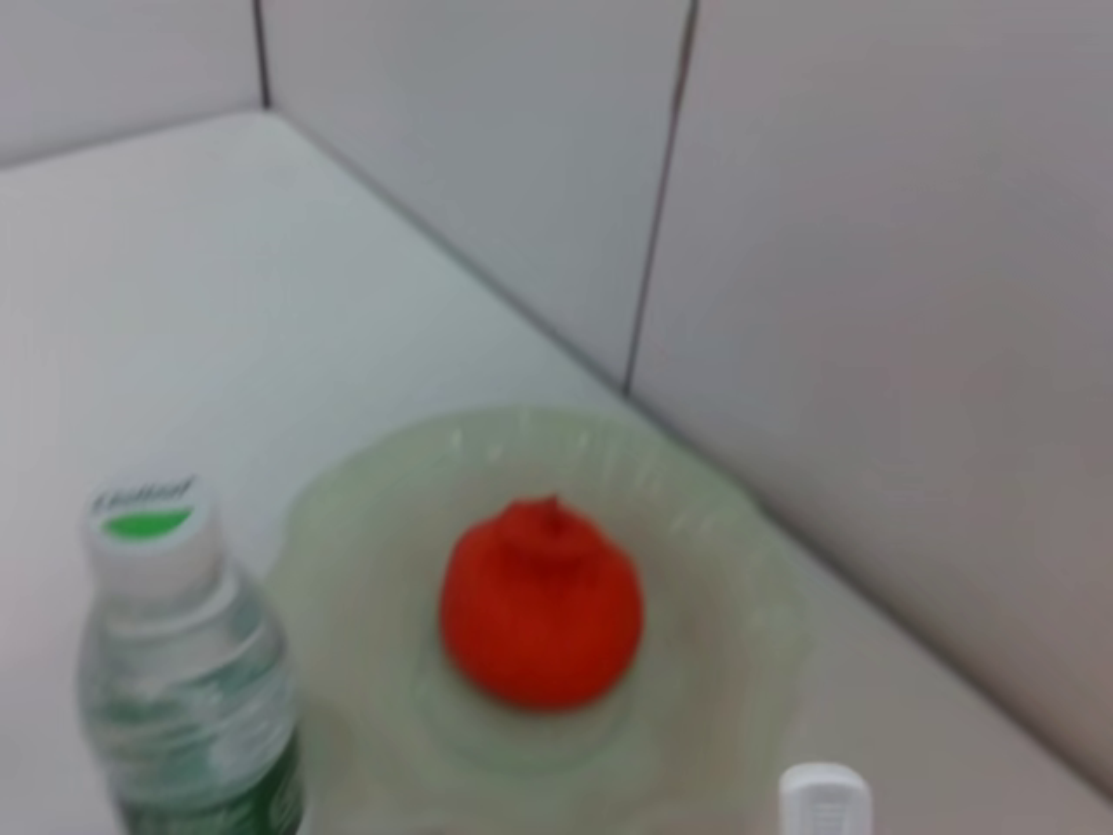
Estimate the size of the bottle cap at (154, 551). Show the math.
True size ≈ 3.2 cm
Edge pixels: (140, 476), (164, 597)
Size in the image = √((164 − 140)² + (597 − 476)²) = 123 px
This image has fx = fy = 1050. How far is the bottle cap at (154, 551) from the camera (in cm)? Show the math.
Depth = focal length × true size / size in the image = 1050 × 3.2 / 123 = 27.3 cm
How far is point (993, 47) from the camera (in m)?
0.344
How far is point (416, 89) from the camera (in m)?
0.634
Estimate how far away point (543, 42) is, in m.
0.523
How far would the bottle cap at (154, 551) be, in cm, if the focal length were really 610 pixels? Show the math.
Depth = focal length × true size / size in the image = 610 × 3.2 / 123 = 15.9 cm
